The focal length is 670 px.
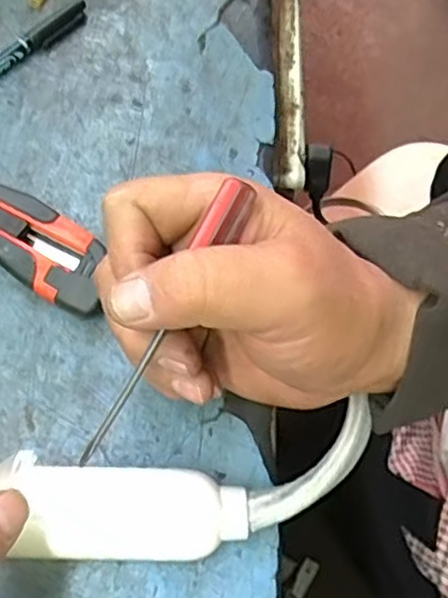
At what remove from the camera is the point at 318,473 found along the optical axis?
286 millimetres

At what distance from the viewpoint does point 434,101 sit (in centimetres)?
140.8

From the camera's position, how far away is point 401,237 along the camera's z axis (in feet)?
0.922

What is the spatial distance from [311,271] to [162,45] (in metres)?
0.229

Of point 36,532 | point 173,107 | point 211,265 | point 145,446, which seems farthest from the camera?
point 173,107

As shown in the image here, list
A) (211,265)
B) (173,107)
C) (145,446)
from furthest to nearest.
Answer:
(173,107) > (145,446) > (211,265)

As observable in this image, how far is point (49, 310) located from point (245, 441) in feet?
0.366

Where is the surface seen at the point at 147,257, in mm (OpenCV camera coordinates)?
(-28, -15, 245)

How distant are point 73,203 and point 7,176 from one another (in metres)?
0.042

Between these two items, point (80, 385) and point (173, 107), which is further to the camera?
point (173, 107)

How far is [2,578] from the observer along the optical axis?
0.913 feet

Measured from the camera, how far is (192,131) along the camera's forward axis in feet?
1.219

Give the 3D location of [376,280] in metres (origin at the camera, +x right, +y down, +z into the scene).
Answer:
(0.058, -0.008, 0.267)

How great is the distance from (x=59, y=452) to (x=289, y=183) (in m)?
0.205

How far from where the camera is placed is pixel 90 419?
30.6 centimetres

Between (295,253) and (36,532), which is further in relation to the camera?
(36,532)

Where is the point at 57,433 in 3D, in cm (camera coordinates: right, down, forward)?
(-7.5, 6.0, 30.3)

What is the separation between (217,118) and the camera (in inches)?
14.77

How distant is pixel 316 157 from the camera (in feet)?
1.388

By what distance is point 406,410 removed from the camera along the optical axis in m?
0.298

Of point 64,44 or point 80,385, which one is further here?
point 64,44

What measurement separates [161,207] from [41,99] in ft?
0.587

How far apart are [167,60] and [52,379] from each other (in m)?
0.204
